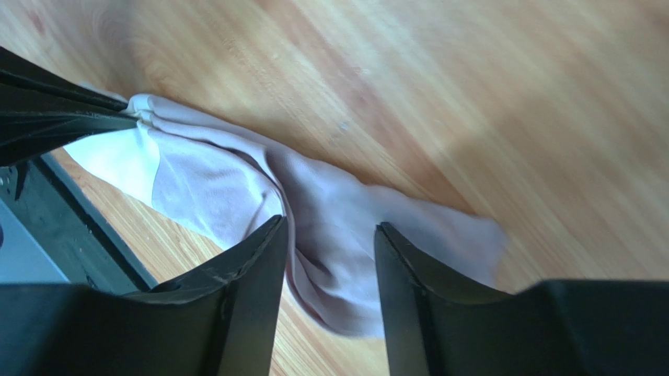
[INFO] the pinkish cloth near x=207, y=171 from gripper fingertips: 4 inches
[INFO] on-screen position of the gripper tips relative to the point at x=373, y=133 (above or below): below
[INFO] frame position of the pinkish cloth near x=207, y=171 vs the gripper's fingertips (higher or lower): higher
